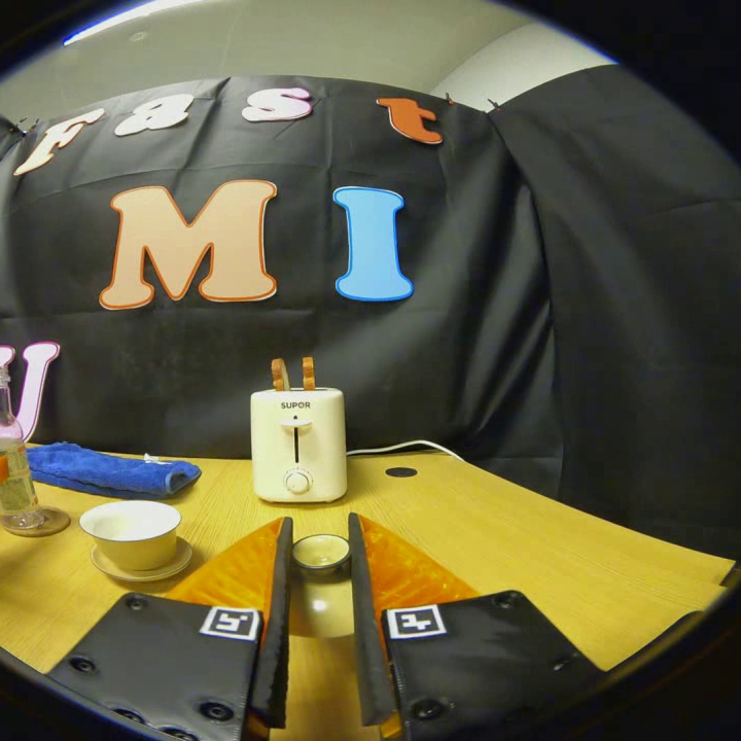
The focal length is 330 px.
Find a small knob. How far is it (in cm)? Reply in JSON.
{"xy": [298, 480], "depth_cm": 43.6}
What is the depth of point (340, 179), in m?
0.714
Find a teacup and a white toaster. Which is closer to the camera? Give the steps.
Teacup: at (130, 526), depth ≈ 24.9 cm
White toaster: at (298, 423), depth ≈ 43.7 cm
Depths: 24.9 < 43.7
Answer: teacup
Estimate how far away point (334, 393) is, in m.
0.458
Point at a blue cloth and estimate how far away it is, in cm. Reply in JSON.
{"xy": [70, 466], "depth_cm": 42.4}
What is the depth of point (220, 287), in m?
0.675
